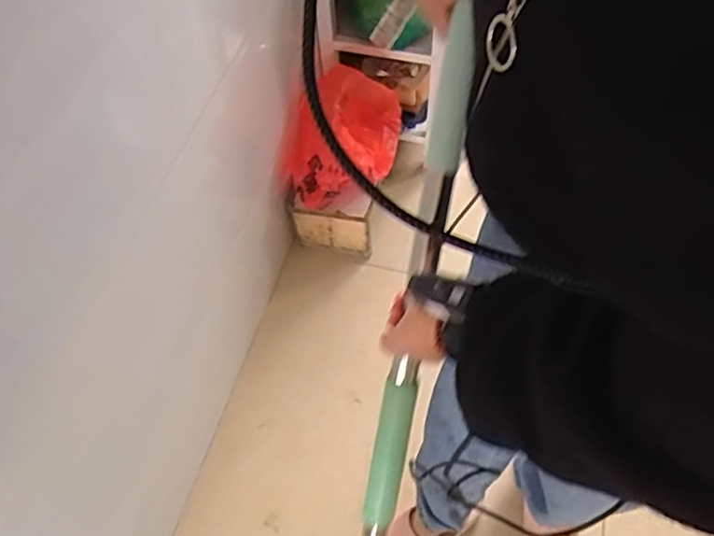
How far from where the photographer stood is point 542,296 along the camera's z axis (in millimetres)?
398

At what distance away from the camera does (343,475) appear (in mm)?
1279

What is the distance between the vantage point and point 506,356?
15.60 inches

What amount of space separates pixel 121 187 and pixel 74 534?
0.490m

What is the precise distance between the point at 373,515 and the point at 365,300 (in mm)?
835

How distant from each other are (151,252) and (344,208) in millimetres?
555

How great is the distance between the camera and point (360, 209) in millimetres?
1409

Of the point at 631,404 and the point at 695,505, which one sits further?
the point at 631,404

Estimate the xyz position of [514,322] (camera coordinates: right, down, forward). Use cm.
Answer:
(10.2, 3.5, 40.5)

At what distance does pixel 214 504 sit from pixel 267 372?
299mm

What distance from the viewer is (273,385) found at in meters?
1.383

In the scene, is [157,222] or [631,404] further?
[157,222]

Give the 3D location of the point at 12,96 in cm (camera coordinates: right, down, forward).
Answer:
(-33.5, -16.7, 60.7)

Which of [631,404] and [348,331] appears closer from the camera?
[631,404]

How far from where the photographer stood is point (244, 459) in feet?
4.228

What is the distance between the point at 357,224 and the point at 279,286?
0.799 ft

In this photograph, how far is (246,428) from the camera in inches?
52.16

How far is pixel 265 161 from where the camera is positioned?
1.314 meters

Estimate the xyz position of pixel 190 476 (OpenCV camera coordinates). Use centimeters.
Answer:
(-32.9, 41.3, 123.5)

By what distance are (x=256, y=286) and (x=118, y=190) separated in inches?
24.64

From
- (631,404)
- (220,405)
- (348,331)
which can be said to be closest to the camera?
(631,404)

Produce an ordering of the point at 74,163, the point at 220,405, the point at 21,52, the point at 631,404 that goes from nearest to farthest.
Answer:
the point at 631,404 < the point at 21,52 < the point at 74,163 < the point at 220,405

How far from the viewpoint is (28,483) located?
75.8 centimetres
